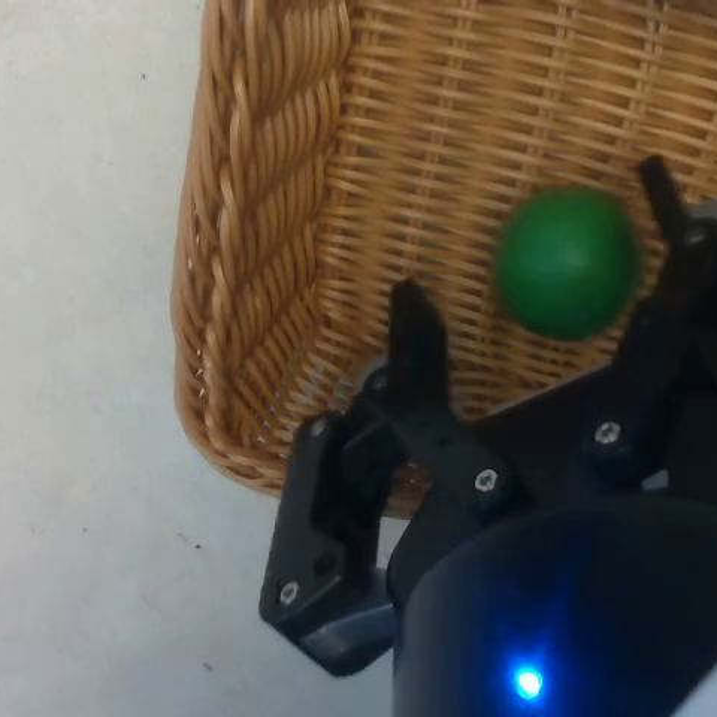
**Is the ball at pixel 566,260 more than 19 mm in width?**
Yep

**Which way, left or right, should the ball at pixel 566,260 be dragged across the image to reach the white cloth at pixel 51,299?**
left

